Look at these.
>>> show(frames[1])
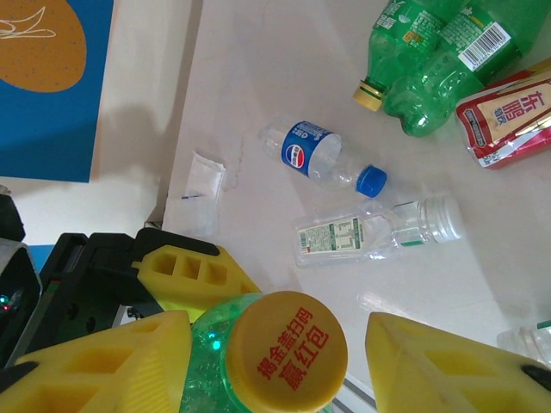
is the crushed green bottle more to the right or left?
right
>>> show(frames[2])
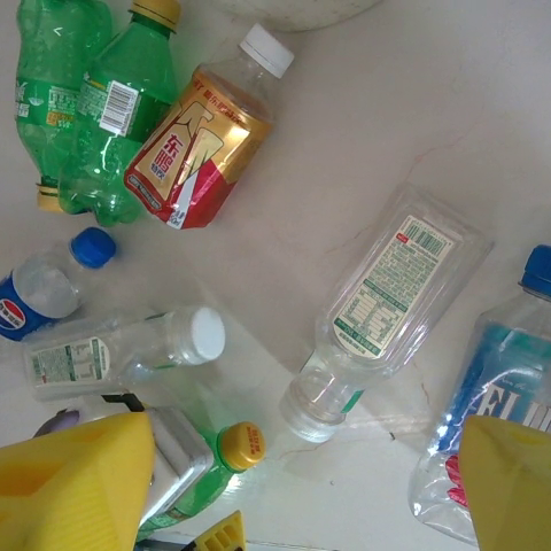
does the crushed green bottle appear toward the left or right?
left
